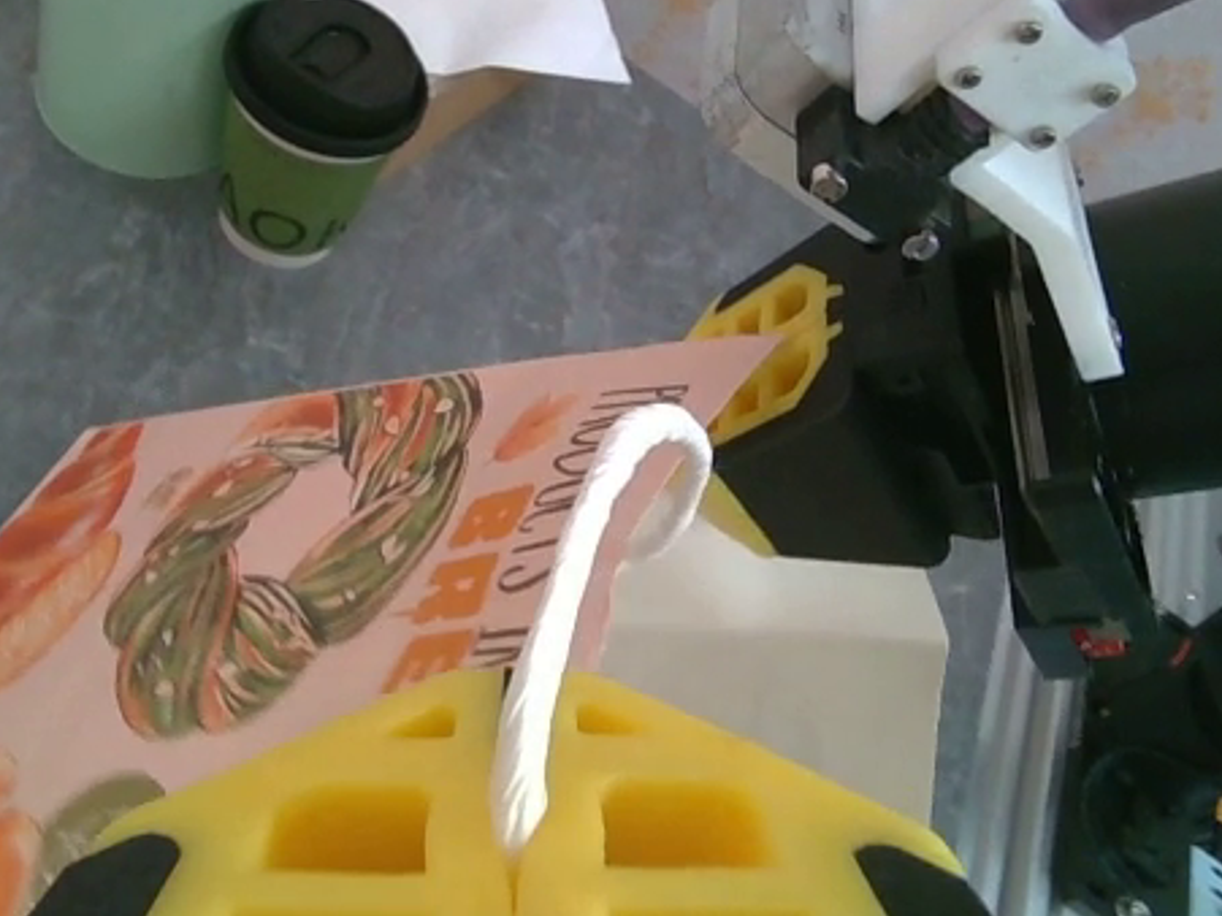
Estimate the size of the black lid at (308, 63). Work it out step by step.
Physical span: about 8.6 cm
Edges: (237, 28), (421, 120)
Apparent span = sqrt((421 - 237)^2 + (120 - 28)^2) = 206 px
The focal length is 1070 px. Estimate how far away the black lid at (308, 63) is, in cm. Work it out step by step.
Distance from the camera = focal length * physical span / apparent span = 1070 * 8.6 / 206 = 44.7 cm
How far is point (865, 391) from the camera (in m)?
0.20
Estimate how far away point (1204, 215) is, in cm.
18.3
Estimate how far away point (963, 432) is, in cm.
20.0
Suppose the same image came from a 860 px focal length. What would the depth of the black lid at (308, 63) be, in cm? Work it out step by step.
Distance from the camera = focal length * physical span / apparent span = 860 * 8.6 / 206 = 35.9 cm
